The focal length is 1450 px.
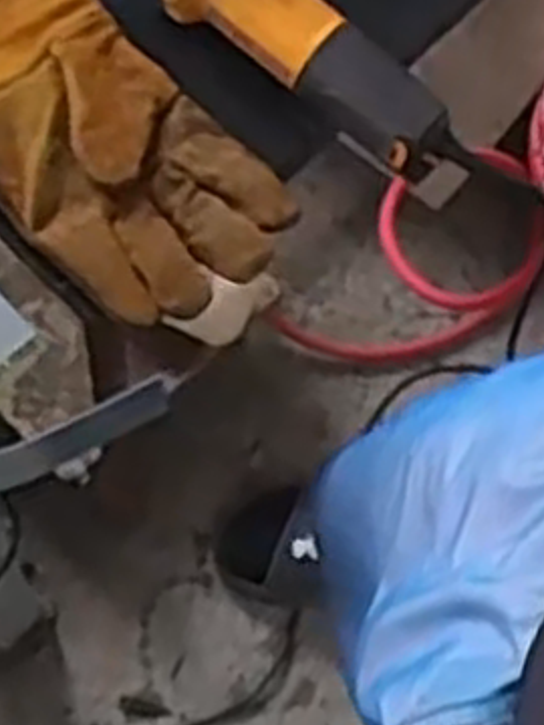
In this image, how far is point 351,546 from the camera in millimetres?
798

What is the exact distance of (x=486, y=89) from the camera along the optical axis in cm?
153.8

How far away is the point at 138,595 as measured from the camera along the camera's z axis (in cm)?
142.6

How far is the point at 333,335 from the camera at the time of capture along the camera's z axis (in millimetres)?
1537

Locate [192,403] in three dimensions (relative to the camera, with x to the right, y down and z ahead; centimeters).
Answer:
(-7.9, 4.0, 146.1)

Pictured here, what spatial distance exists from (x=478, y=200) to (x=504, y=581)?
100.4 centimetres

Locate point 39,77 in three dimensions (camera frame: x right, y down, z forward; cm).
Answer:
(-14.9, -18.1, 91.2)

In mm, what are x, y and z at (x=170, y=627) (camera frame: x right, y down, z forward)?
(-97, 248, 1420)

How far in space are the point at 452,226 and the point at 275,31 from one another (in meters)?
0.66

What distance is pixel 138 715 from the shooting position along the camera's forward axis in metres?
1.39

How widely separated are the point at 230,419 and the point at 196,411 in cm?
3.5

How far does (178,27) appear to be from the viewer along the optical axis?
94.9 centimetres

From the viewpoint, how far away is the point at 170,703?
1.39 m

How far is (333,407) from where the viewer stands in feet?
4.94

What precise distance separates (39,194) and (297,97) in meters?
0.18

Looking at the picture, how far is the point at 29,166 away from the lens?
2.923ft
